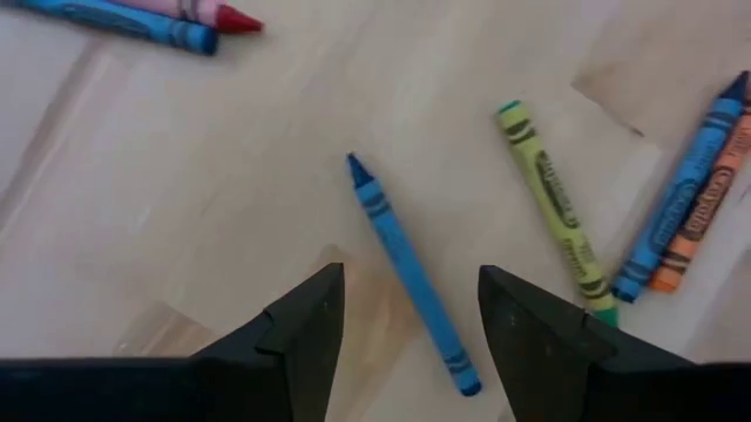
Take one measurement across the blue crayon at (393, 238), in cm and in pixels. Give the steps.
Actual size ~ 9.4 cm
Opposite edges: (350, 154), (474, 394)
Size in the image = sqrt((474 - 350)**2 + (394 - 154)**2) = 270 px
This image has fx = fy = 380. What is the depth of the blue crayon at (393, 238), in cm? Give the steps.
Depth = focal length * actual size / size in the image = 380 * 9.4 / 270 = 13.2 cm
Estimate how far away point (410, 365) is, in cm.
13.5
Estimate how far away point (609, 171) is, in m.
0.136
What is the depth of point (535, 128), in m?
0.134
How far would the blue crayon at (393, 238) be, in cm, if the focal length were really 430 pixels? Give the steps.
Depth = focal length * actual size / size in the image = 430 * 9.4 / 270 = 15.0 cm
